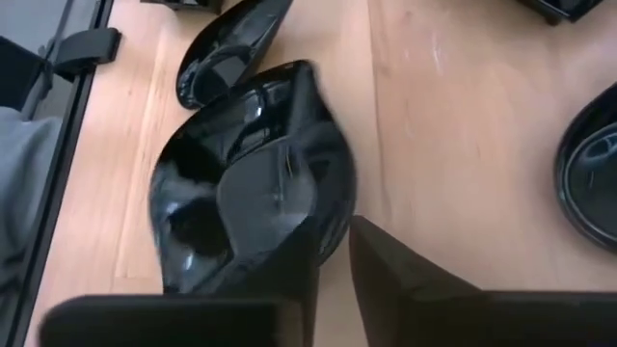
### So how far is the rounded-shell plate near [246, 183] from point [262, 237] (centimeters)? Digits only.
2.1

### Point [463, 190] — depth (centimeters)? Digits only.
11.5

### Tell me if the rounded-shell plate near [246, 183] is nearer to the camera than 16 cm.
yes

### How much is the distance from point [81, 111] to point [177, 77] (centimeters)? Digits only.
9.2

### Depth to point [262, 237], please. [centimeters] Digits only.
10.8

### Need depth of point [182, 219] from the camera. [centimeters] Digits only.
11.9

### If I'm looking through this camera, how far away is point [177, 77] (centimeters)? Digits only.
17.6

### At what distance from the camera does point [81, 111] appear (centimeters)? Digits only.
21.4

